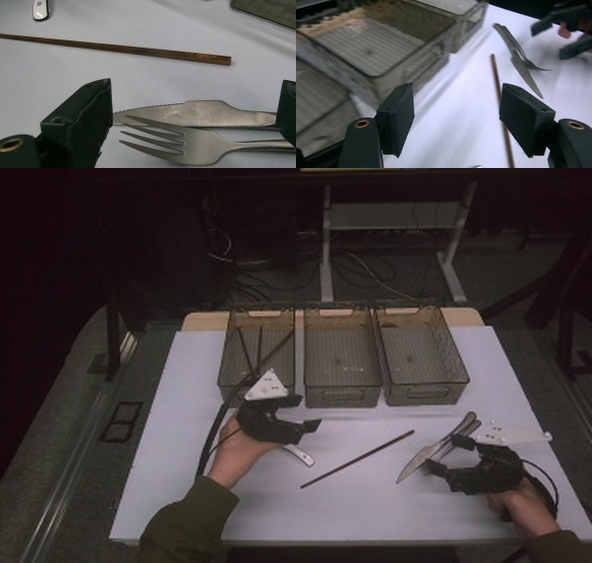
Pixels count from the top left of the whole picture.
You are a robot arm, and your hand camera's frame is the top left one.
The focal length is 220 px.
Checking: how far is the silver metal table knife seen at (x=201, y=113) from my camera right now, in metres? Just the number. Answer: 0.15
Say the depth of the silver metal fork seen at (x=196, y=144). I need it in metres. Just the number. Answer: 0.14
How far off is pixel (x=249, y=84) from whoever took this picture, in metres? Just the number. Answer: 0.15
